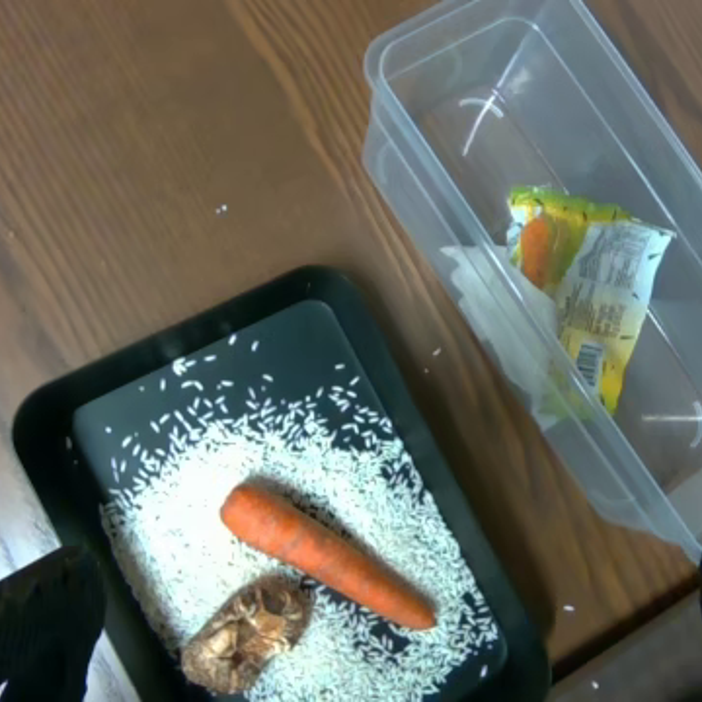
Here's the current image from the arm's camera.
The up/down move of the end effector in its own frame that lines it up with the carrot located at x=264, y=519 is 15.3 centimetres down.
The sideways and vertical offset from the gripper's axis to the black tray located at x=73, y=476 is 17.7 centimetres to the left and 13.6 centimetres down.
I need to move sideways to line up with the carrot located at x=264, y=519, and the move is 7.3 centimetres to the left.
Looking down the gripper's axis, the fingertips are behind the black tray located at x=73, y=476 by 20.2 centimetres.
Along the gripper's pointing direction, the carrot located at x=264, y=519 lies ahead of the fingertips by 18.8 centimetres.
